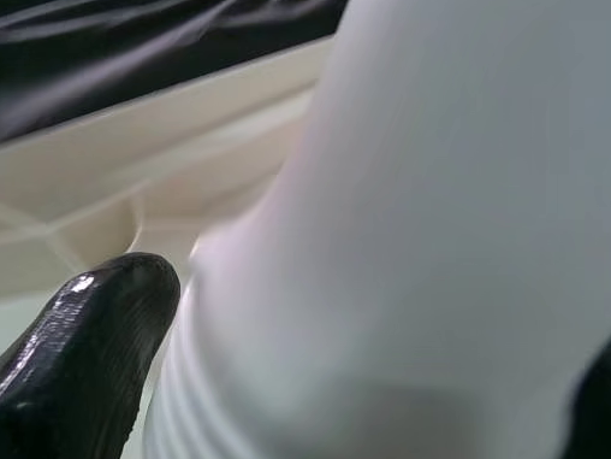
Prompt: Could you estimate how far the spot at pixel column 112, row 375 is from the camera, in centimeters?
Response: 6.8 cm

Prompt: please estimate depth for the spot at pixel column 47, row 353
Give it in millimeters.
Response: 58 mm

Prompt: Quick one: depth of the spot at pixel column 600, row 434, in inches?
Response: 2.6 in

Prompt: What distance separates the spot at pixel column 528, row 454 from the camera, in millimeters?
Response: 68 mm

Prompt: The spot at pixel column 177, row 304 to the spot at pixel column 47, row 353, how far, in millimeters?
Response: 29 mm

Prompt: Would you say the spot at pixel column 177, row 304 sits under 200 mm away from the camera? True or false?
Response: true

